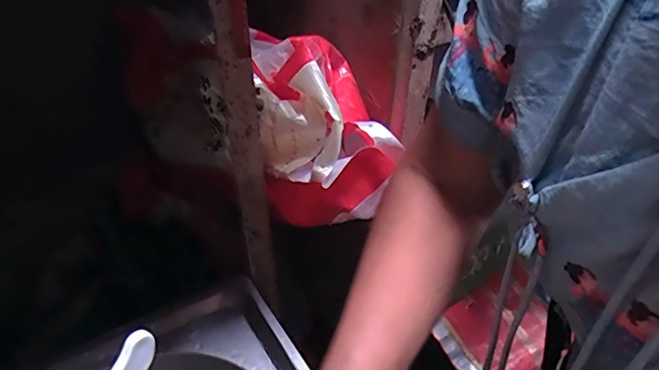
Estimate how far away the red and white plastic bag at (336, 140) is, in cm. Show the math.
Endpoints: (318, 35), (318, 226)
True size ~ 18.6 cm
Size in pixels = 226 - 35 = 191 px
Focal length ~ 500 px
Depth = focal length * true size / size in pixels = 500 * 18.6 / 191 = 48.7 cm
